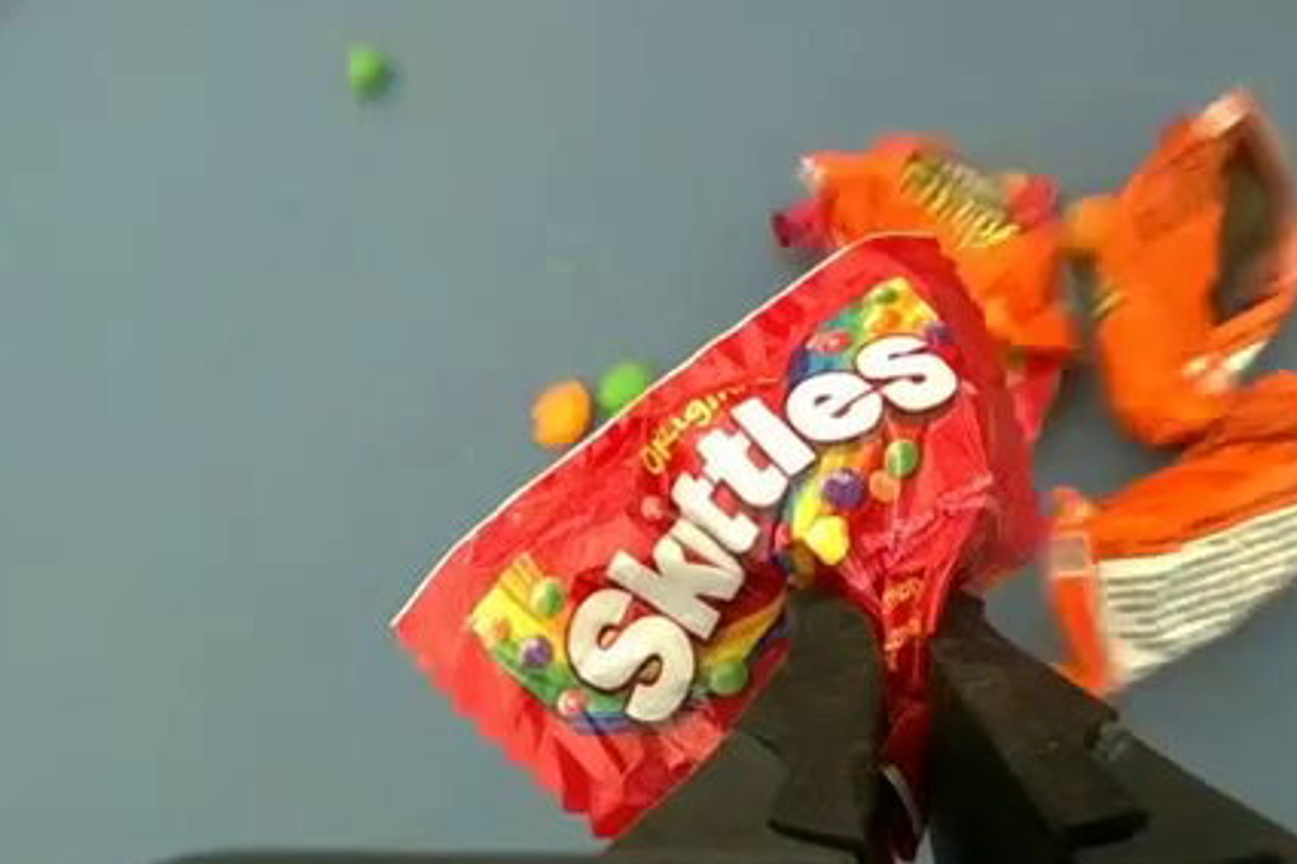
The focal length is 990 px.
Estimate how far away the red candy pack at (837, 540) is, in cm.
10.8
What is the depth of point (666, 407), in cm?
11.2
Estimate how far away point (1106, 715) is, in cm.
7.6
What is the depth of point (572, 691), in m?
0.105
